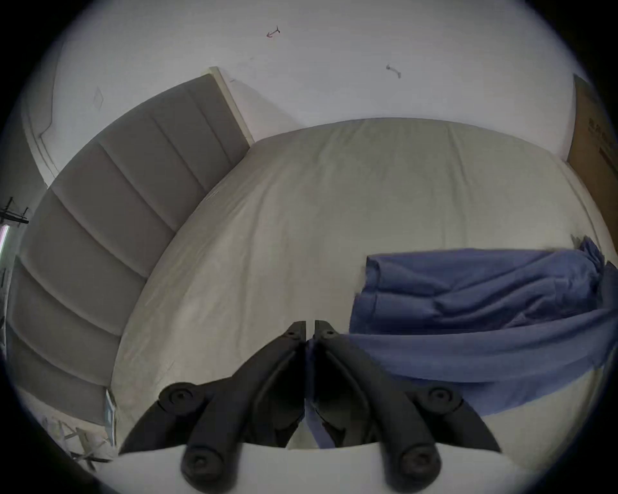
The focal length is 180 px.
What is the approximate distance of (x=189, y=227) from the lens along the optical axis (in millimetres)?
382

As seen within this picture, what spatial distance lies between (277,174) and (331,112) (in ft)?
1.240

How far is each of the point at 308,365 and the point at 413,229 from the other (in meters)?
0.199

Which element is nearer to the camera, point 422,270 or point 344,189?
point 422,270

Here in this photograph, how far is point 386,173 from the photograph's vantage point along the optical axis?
0.287m

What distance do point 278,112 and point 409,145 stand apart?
50.9 cm

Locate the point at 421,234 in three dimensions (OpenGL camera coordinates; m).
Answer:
(0.139, 0.017, -0.200)

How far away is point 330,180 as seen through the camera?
1.034 feet

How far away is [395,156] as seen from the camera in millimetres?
314

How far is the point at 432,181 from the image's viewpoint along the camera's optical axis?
0.811 ft

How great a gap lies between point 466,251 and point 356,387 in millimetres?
204

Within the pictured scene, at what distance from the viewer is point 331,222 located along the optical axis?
252mm

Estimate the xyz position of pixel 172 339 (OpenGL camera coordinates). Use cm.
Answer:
(-21.1, -14.1, -20.6)

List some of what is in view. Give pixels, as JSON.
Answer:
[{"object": "grey padded headboard", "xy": [111, 234]}]

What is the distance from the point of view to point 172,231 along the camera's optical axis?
0.401 m

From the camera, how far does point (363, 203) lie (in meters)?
0.258

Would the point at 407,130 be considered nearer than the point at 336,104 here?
Yes

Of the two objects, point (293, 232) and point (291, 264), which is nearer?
point (291, 264)
